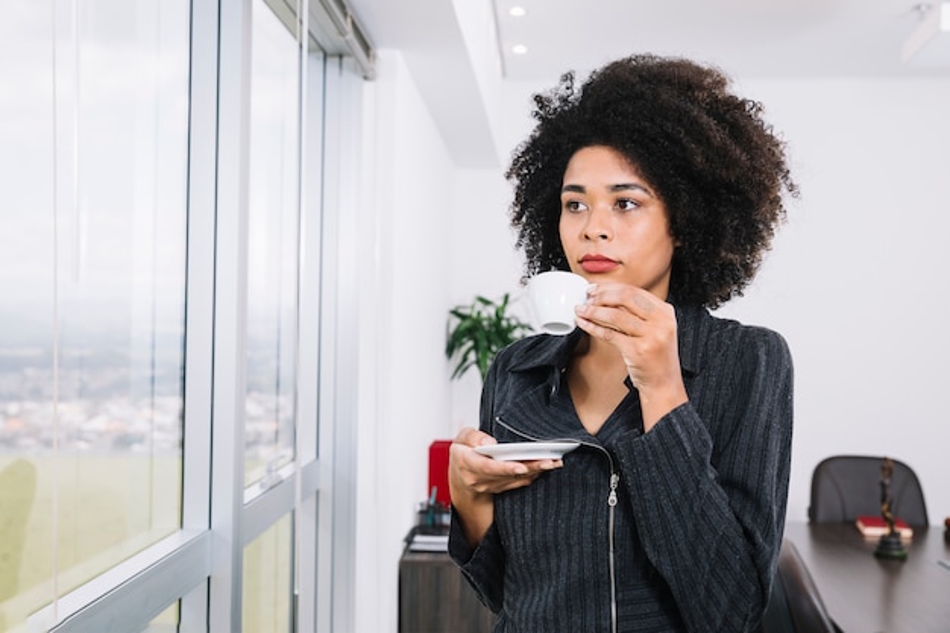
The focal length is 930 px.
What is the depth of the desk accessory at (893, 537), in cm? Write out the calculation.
Edges: (891, 459), (883, 559)
Physical size ~ 33.2 cm
Size in pixels = sqrt((891 - 883)**2 + (559 - 459)**2) = 100 px
Distance = focal length * physical size / size in pixels = 930 * 33.2 / 100 = 308.8 cm
